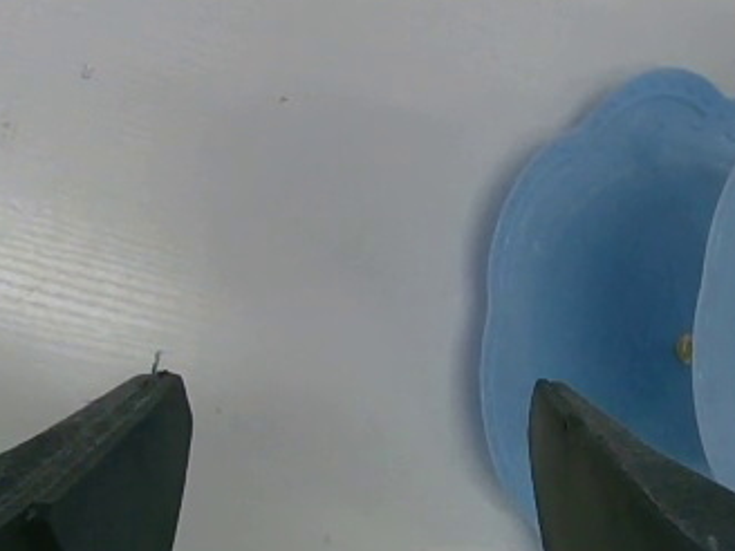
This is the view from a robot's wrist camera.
**Question:** What's the distance to the spot at pixel [97, 507] from the camera position in m? Roughly is fine.
**Answer:** 0.10

**Question:** Please verify whether the lens is less than 0.7 meters from the spot at pixel [610, 234].
**Answer:** yes

**Question:** Distance of the spot at pixel [653, 287] from the lens in m? Roughly is fine.
**Answer:** 0.42

